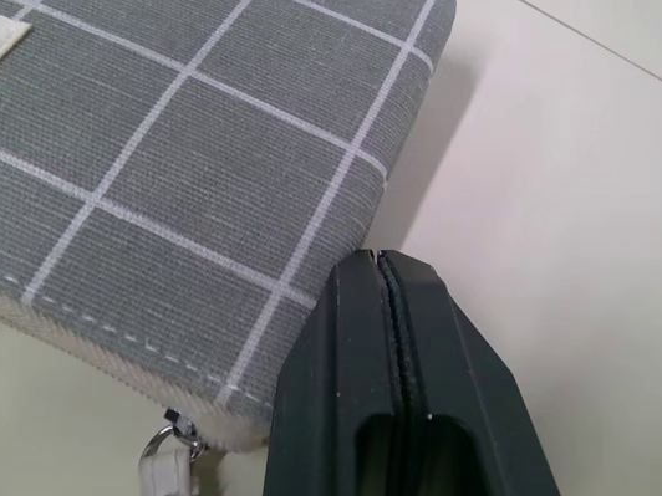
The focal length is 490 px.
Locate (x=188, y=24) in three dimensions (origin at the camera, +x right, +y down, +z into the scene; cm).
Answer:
(-3.3, -5.1, 11.0)

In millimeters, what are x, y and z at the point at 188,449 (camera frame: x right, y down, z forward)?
(-27, 38, 93)

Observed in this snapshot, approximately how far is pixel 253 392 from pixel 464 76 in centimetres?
12.0

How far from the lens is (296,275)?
8.7 cm

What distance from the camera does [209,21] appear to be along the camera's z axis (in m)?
0.11

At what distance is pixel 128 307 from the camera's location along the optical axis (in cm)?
8.1

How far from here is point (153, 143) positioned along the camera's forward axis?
0.09m

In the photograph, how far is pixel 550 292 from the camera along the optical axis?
0.12m

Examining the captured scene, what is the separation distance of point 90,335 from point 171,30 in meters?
0.07

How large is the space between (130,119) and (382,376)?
0.232 feet

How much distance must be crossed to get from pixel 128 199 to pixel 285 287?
0.03 metres

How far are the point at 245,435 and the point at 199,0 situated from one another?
0.320 feet

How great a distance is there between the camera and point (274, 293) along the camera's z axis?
0.278ft

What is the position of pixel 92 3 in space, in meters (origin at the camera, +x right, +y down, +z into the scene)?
(-0.055, -0.057, 0.110)

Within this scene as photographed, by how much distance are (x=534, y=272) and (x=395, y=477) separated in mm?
75

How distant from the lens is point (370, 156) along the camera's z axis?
4.05 inches

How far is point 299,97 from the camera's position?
0.10 m

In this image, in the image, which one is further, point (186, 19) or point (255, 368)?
point (186, 19)

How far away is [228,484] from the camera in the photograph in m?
0.09

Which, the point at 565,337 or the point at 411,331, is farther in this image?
the point at 565,337
